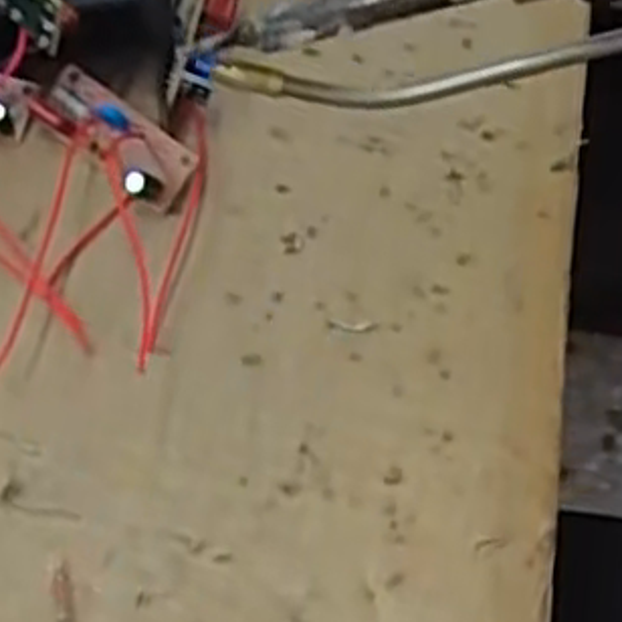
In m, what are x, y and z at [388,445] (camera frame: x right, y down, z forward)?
(0.017, 0.029, 0.275)

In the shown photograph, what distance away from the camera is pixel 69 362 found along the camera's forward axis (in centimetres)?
28.4

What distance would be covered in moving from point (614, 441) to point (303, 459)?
36.84 inches

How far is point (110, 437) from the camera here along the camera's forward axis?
27.5 cm

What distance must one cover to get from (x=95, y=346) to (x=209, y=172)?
53 millimetres

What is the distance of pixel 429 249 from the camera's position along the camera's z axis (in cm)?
30.2

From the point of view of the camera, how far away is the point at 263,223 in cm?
30.7

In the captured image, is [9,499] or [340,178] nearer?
[9,499]

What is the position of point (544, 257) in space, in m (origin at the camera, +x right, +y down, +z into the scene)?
(0.056, -0.013, 0.303)

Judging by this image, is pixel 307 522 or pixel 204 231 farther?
pixel 204 231

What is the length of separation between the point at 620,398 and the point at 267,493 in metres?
0.957

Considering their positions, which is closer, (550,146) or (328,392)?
(328,392)

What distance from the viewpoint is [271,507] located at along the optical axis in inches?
10.53

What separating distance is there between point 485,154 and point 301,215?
0.049 meters

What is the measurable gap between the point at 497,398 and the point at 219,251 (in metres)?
0.075

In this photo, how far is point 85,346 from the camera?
0.287m

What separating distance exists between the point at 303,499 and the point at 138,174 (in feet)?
0.282

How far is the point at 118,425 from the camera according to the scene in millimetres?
276

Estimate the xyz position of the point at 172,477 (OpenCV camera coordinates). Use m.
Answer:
(-0.029, 0.035, 0.270)

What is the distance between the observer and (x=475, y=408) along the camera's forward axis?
0.279 meters

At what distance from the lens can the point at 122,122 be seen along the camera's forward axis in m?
0.309
